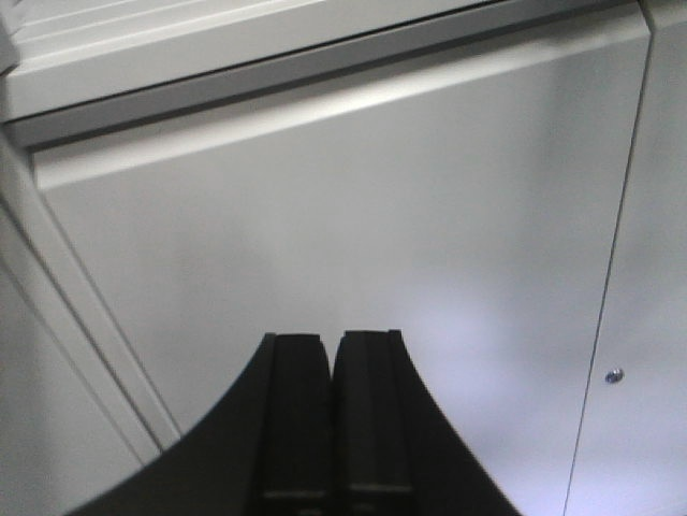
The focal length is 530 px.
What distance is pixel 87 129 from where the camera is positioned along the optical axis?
318 mm

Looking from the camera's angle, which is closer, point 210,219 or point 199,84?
point 199,84

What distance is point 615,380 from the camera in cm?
58.1

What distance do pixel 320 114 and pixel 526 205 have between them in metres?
0.185

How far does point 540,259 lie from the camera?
45.5 cm

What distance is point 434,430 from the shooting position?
81 mm

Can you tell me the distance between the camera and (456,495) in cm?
6.7

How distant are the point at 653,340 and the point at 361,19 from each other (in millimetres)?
461

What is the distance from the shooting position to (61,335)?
0.402m

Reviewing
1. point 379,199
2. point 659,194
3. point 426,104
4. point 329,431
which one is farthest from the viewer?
point 659,194

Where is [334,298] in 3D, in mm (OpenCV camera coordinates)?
(3, 52, 432)

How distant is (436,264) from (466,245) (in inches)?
1.12

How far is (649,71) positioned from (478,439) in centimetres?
41.5

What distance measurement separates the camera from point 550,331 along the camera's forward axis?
51.3 cm

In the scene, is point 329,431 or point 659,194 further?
point 659,194

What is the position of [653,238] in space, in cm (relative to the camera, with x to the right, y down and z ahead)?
(28.1, 0.3, 46.7)

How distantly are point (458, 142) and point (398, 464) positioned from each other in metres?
0.322

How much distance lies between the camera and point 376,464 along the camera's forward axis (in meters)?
0.074

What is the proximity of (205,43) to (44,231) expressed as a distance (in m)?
0.163

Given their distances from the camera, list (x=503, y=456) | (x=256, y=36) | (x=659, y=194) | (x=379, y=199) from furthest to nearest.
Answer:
(x=503, y=456) → (x=659, y=194) → (x=379, y=199) → (x=256, y=36)

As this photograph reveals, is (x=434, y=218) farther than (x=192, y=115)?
Yes

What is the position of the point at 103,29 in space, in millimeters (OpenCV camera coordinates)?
(-134, -120, 315)

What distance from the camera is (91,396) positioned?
444 millimetres
